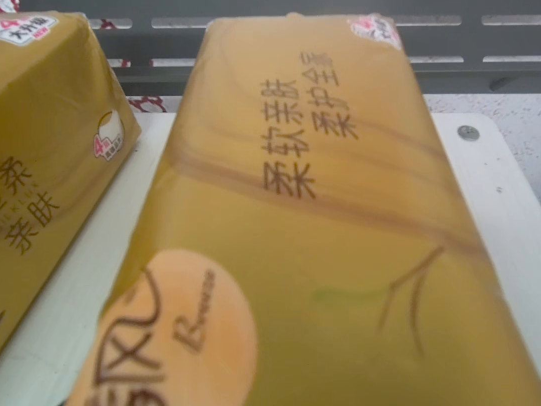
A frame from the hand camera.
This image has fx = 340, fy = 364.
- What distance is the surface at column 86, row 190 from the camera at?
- 17.1 cm.
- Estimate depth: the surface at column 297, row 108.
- 8.9 cm.
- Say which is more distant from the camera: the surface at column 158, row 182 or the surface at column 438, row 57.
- The surface at column 438, row 57.
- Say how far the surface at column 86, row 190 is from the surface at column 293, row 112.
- 12.5 cm.
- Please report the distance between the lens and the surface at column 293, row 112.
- 8.8 cm.
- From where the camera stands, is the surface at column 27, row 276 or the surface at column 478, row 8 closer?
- The surface at column 27, row 276.
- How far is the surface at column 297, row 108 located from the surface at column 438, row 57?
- 21.4 cm.
